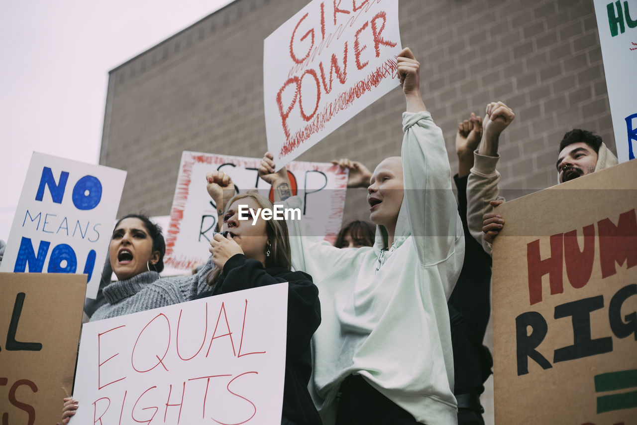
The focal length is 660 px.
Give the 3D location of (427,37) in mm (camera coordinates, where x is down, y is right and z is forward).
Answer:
(-1287, 799, 4836)

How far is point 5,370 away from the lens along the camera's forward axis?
2039 millimetres

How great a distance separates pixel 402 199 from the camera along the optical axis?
2.21 meters

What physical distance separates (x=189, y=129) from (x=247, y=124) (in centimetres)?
79

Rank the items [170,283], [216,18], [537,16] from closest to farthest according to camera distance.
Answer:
[170,283]
[537,16]
[216,18]

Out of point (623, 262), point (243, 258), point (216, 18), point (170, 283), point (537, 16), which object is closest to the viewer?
point (623, 262)

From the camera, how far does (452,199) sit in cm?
193

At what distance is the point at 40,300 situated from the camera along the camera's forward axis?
7.02 feet

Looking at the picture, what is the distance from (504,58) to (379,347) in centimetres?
304

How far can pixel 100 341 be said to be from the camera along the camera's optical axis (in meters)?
1.98

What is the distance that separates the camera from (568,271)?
5.40 feet

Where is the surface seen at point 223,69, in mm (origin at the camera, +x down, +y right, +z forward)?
(-1375, -914, 6312)

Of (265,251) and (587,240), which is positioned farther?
(265,251)

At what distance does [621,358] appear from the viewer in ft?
4.77

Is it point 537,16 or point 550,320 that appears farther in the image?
point 537,16

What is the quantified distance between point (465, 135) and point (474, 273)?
1.77 ft

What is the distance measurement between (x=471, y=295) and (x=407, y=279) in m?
0.62

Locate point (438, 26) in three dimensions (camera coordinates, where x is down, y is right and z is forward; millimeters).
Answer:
(-1354, 871, 4789)

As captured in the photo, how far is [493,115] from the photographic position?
2.11 metres

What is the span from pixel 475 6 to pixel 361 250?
2.96 m

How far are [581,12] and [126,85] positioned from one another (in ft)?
16.2

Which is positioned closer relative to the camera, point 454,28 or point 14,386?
point 14,386

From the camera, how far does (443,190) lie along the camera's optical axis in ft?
6.27
